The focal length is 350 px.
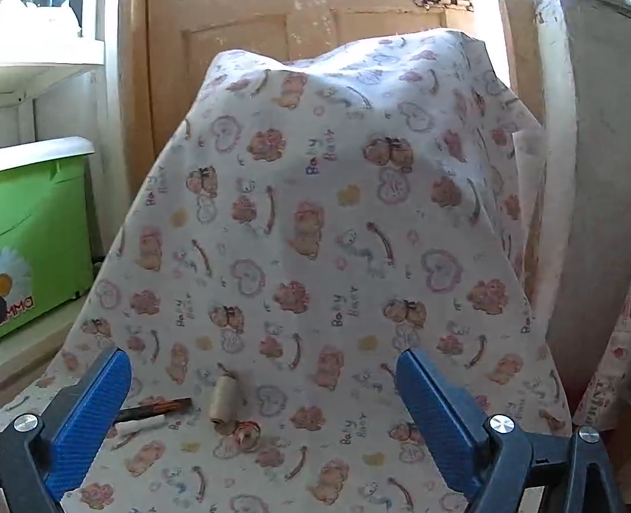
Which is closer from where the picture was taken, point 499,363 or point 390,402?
point 499,363

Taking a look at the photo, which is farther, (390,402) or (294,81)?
(390,402)

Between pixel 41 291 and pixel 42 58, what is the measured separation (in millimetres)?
364

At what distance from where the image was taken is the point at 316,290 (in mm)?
299

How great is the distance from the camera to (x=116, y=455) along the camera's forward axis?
0.248m

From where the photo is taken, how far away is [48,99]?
0.533 m

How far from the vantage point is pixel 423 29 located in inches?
21.88

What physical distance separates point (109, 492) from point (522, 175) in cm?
55.9

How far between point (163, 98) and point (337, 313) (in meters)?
0.614

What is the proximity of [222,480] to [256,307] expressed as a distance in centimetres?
16.1

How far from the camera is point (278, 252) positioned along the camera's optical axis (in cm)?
29.5

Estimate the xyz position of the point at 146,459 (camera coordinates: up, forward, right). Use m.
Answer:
(-0.188, 0.252, -0.147)

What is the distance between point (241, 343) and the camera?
331 millimetres

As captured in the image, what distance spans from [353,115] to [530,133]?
26.6 cm

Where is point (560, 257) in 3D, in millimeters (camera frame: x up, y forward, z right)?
(-3, 372, 320)

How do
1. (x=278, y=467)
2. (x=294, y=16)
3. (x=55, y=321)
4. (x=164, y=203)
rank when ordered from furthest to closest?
(x=294, y=16)
(x=55, y=321)
(x=164, y=203)
(x=278, y=467)

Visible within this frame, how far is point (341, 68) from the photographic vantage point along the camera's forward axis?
31.7 cm

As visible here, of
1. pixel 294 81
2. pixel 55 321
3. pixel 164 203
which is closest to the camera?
pixel 294 81

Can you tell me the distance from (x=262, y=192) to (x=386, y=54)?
0.762 feet

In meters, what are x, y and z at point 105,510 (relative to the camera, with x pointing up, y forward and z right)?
(-0.210, 0.188, -0.160)

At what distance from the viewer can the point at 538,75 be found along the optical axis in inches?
14.87

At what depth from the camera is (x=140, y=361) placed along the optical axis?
36.0cm

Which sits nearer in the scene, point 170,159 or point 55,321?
point 170,159
